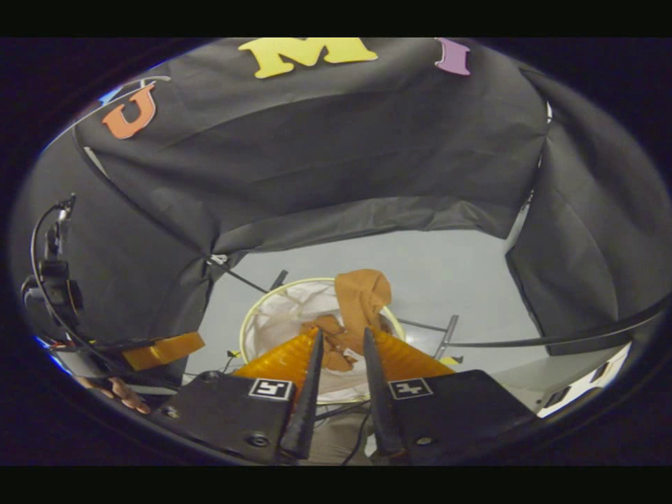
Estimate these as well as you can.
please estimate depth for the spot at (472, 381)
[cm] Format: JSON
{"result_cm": 6.8}
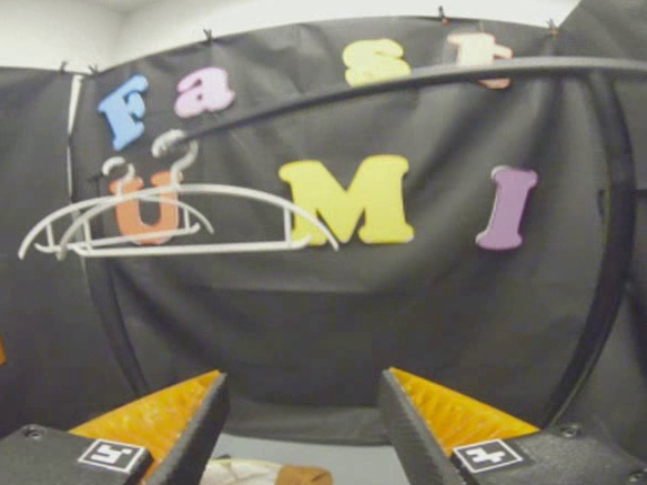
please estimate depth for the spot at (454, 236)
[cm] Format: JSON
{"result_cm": 114.0}
